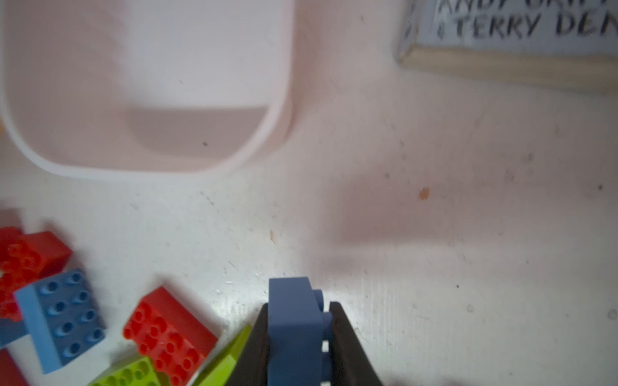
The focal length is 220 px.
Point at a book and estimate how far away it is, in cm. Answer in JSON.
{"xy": [539, 42], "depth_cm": 11.1}
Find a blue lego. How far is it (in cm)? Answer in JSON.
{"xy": [54, 302], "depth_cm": 17.0}
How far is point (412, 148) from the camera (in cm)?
14.6
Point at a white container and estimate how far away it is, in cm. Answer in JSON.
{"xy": [145, 90], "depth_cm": 17.2}
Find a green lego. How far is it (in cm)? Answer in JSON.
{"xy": [217, 367], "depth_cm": 14.0}
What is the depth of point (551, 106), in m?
0.132
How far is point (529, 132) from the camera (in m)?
0.134
